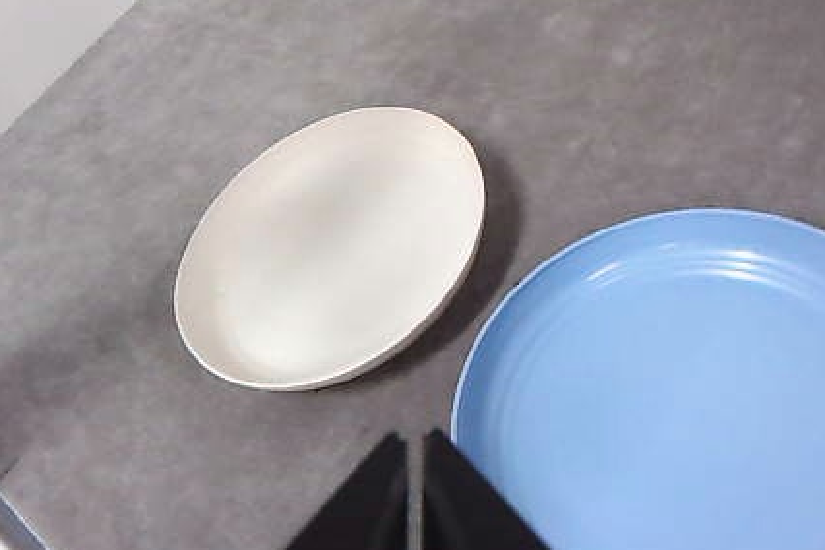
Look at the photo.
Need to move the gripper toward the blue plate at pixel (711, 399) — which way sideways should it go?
right
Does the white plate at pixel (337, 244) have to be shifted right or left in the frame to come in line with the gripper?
right
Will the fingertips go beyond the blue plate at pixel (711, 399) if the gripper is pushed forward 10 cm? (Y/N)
N.
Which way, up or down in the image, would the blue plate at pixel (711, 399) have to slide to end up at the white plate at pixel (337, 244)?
up
